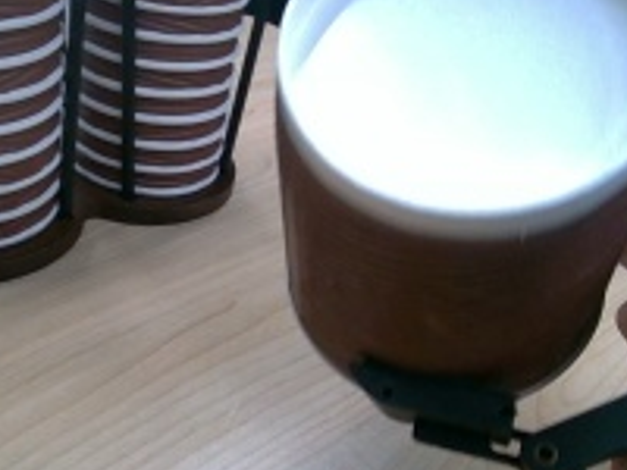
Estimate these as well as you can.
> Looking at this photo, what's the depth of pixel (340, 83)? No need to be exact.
12 centimeters, roughly.
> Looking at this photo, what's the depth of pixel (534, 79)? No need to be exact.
12 centimeters, roughly.
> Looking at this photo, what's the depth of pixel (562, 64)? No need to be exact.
12 centimeters, roughly.
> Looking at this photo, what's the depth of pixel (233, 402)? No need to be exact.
26 centimeters, roughly.
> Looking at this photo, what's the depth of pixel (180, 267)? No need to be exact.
33 centimeters, roughly.
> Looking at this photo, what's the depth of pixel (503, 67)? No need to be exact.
12 centimeters, roughly.
